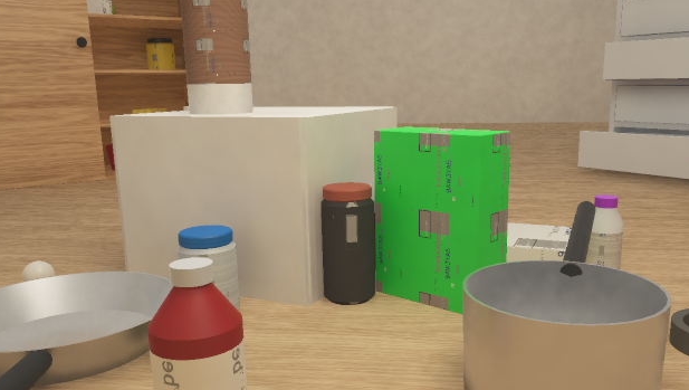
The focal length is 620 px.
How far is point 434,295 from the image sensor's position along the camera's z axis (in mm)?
748

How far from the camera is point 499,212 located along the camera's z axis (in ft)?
2.369

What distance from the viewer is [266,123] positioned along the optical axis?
29.43 inches

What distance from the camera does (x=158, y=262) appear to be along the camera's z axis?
86.5cm

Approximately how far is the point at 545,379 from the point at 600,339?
0.167 ft

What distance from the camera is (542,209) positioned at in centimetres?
130.4

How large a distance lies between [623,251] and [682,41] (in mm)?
926

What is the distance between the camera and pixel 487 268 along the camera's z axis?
0.586 m

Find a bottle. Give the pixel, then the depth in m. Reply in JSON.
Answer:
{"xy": [605, 234], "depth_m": 0.813}

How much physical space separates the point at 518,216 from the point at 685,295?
1.623 ft

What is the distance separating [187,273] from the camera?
17.02 inches

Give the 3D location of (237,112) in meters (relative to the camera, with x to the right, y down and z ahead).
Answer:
(-0.146, -0.112, 0.859)

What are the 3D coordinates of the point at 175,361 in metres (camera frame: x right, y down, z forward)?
(-0.115, 0.114, 0.425)

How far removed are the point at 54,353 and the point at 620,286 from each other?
519mm

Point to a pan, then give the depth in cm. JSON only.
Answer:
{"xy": [44, 325], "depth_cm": 72.0}

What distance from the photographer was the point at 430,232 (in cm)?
73.9

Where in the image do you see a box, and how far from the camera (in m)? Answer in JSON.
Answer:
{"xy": [439, 210], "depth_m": 0.725}

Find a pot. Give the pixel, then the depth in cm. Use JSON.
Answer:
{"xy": [565, 359], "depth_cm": 44.8}
